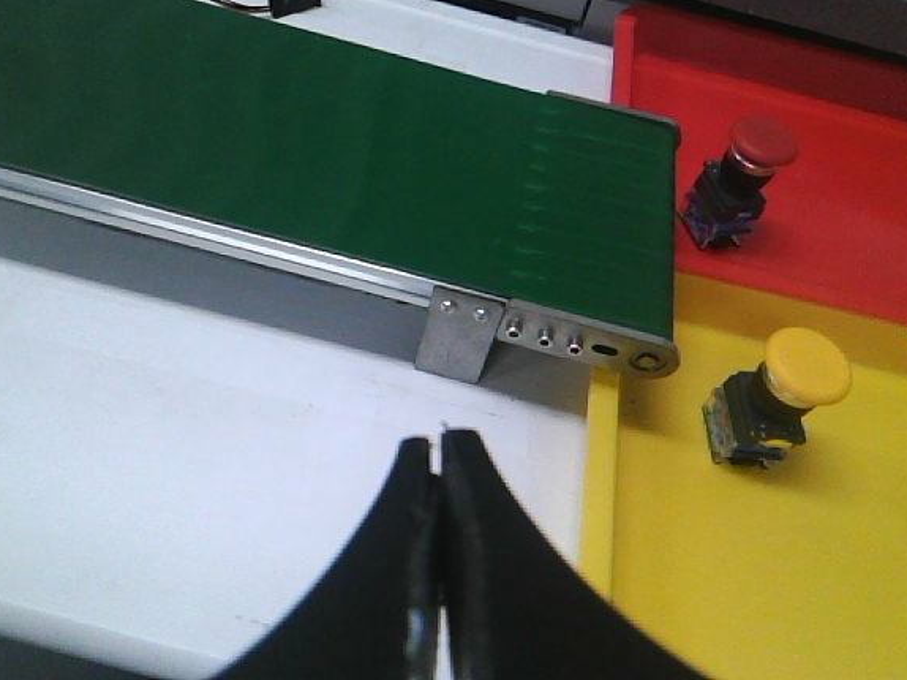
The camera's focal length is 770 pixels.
Prompt: If this image were projected onto a thin screen and watched from in front of the screen, would the green conveyor located at [109, 102] appear to the right or left of the yellow button located at [808, 367]?
Response: left

Prompt: If you sort the yellow button located at [808, 367] and the green conveyor located at [109, 102] by negative x ascending, which is at index 0, the green conveyor located at [109, 102] or the yellow button located at [808, 367]?
Response: the yellow button

Prompt: If the photo were flipped vertically, which side would the red button located at [762, 141] be on, left or right?
Response: right

